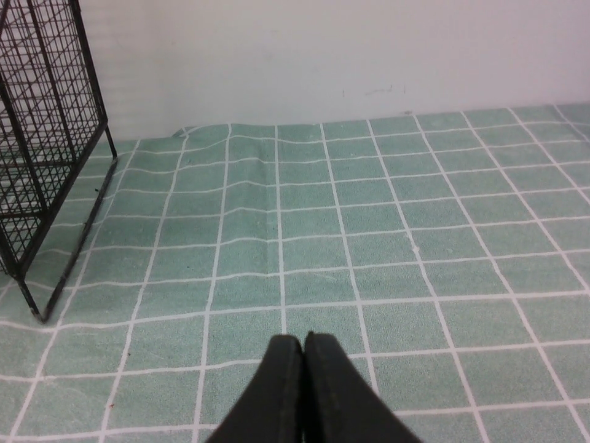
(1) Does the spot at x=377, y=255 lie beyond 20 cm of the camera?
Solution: Yes.
